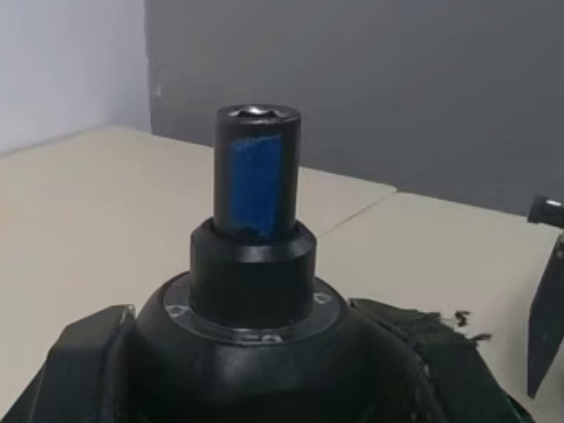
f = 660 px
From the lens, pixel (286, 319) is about 0.082 m away.
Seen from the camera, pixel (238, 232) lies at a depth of 0.081 m.
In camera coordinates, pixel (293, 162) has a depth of 0.082 m.
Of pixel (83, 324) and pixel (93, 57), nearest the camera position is pixel (83, 324).
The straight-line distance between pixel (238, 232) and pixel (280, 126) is 0.014 m.
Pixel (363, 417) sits 0.083 m from the camera.
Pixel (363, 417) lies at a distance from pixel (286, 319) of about 0.016 m.
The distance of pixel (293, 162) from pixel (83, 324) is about 0.034 m.
